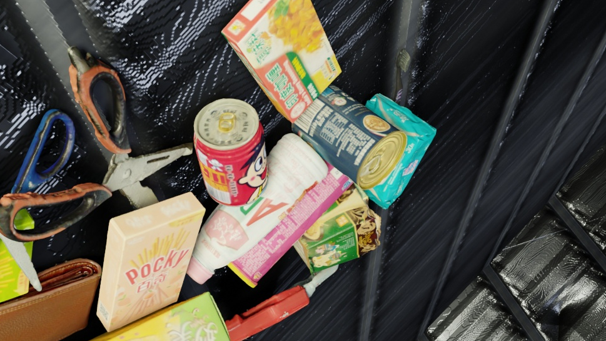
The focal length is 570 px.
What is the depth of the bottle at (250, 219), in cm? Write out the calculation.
Opposite edges: (313, 148), (187, 275)
Physical span ≈ 20.4 cm
Span in the image = √((313 − 187)² + (275 − 148)²) = 179 px
Distance from the camera = focal length × physical span / span in the image = 570 × 20.4 / 179 = 65.0 cm
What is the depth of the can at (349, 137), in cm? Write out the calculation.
Opposite edges: (310, 104), (393, 168)
Physical span ≈ 11.8 cm
Span in the image = √((393 − 310)² + (168 − 104)²) = 105 px
Distance from the camera = focal length × physical span / span in the image = 570 × 11.8 / 105 = 64.1 cm
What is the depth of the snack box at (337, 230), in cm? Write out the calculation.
Opposite edges: (300, 257), (373, 210)
Physical span ≈ 11.8 cm
Span in the image = √((373 − 300)² + (257 − 210)²) = 87 px
Distance from the camera = focal length × physical span / span in the image = 570 × 11.8 / 87 = 77.3 cm
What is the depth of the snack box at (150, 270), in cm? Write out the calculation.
Opposite edges: (191, 192), (107, 330)
Physical span ≈ 15.6 cm
Span in the image = √((191 − 107)² + (330 − 192)²) = 162 px
Distance from the camera = focal length × physical span / span in the image = 570 × 15.6 / 162 = 54.9 cm
